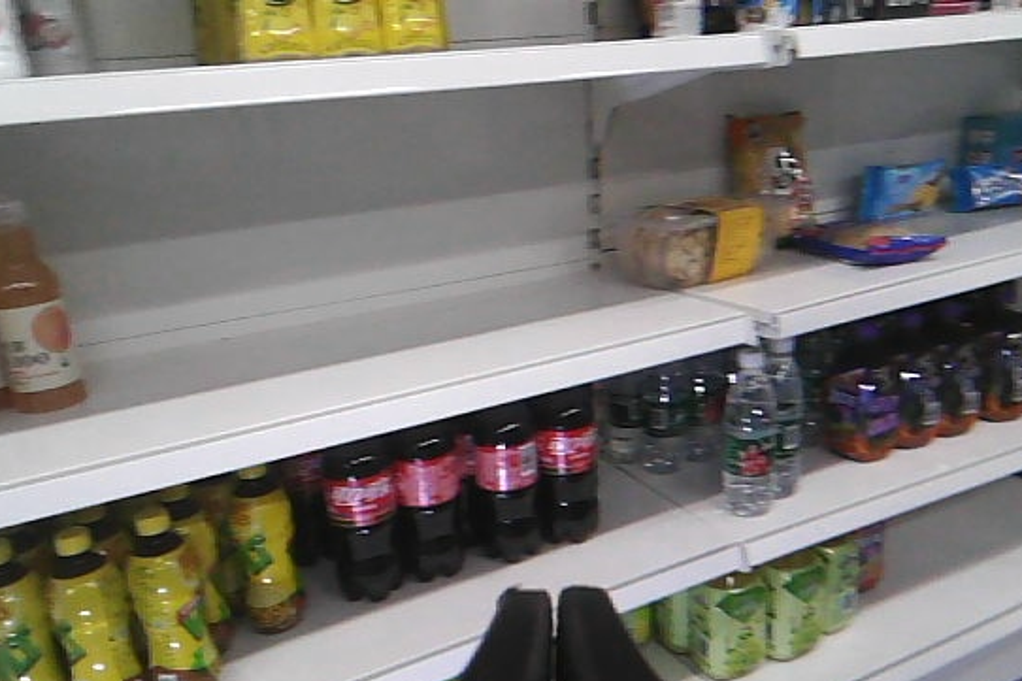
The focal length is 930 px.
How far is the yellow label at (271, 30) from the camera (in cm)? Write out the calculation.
Real size ≈ 6.1 cm
Edges: (240, 30), (312, 30)
Size in pixels = 312 - 240 = 72 px
Distance from the camera = focal length · real size / size in pixels = 930 · 6.1 / 72 = 78.8 cm
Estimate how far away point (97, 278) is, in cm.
103.8
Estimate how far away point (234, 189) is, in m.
1.08
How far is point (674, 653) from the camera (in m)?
1.39
